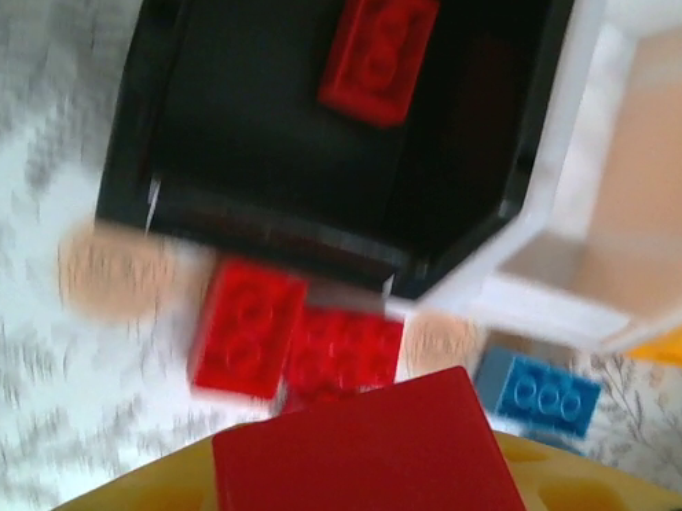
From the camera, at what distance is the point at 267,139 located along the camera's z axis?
0.696 feet

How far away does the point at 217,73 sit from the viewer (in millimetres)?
202

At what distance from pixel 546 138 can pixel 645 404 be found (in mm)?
230

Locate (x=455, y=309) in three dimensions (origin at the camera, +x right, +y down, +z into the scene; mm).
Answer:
(47, 22, 218)

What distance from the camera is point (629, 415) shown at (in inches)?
12.33

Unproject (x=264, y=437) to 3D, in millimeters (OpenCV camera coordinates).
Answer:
(-9, 21, 62)

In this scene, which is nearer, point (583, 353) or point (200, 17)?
point (200, 17)

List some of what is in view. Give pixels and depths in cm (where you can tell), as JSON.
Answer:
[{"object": "flowered worktop", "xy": [2, 382], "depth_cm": 19.1}, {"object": "flat red brick", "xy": [366, 478], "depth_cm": 5.9}, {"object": "white bin", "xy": [579, 300]}, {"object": "small blue brick", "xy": [545, 396], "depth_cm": 26.2}, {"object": "lone red brick", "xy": [380, 25], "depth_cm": 20.5}, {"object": "black bin", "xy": [160, 135]}]

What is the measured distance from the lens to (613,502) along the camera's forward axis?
0.211ft

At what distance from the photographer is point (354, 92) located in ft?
0.69

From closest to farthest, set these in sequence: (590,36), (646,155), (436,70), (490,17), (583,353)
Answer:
1. (590,36)
2. (490,17)
3. (436,70)
4. (646,155)
5. (583,353)

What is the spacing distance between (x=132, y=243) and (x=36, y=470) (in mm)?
90

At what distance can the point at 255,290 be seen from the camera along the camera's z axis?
20.0 centimetres

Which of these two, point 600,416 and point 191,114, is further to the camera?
point 600,416

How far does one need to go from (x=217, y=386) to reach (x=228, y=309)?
0.093 feet

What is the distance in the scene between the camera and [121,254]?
0.660 feet

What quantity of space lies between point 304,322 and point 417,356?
0.230ft

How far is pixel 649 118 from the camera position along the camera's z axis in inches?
10.12
